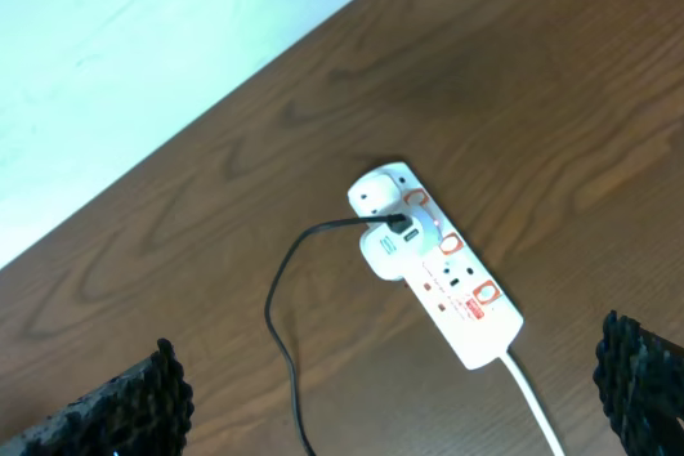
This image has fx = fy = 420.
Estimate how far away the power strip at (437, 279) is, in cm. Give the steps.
Physical size ≈ 28.0 cm
Opposite edges: (360, 178), (549, 424)
Size in pixels = √((549 − 360)² + (424 − 178)²) = 310 px
Distance = focal length × physical size / size in pixels = 420 × 28.0 / 310 = 37.9 cm
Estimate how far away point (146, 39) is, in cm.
40.6
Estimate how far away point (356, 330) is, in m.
0.416
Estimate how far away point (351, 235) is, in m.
0.440
